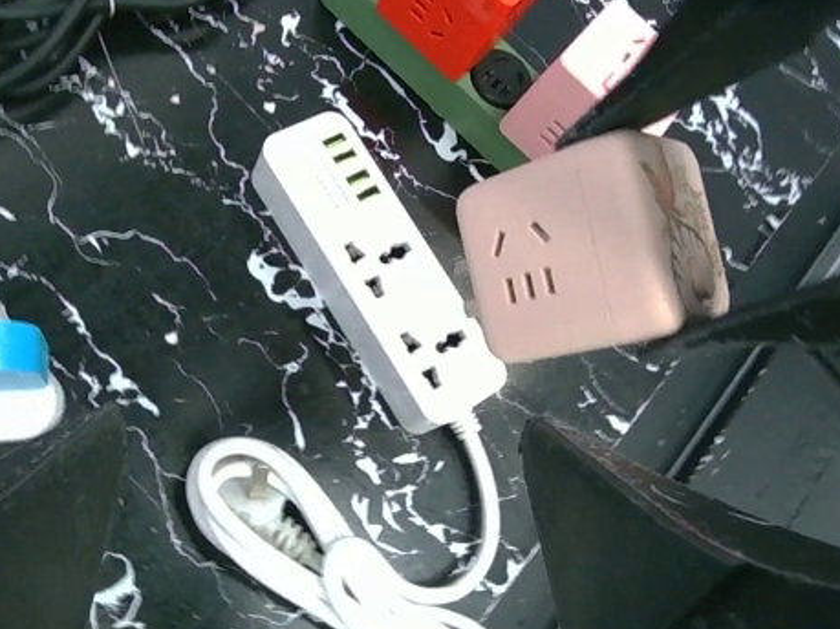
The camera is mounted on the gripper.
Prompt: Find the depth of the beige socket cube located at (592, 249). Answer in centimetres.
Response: 19.1 cm

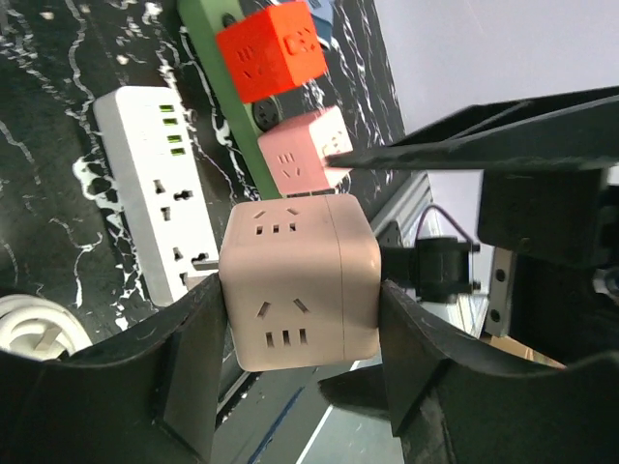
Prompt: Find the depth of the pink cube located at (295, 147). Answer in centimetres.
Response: 32.5 cm

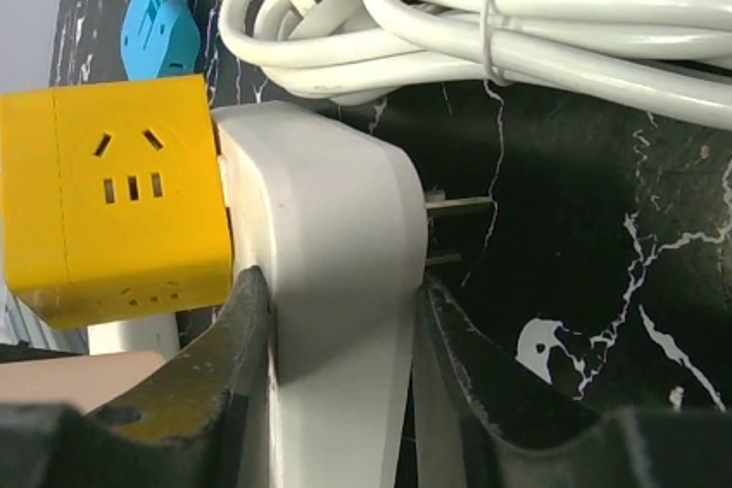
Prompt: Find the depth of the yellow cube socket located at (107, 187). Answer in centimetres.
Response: 18.7 cm

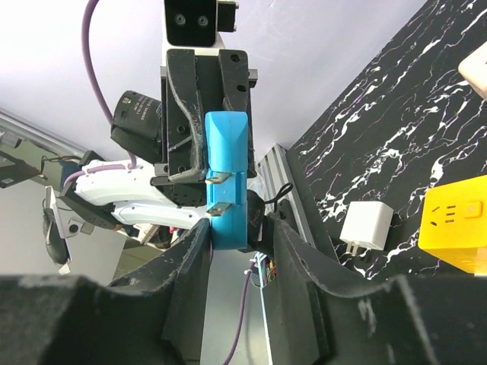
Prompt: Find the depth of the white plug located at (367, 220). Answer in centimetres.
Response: 38.3 cm

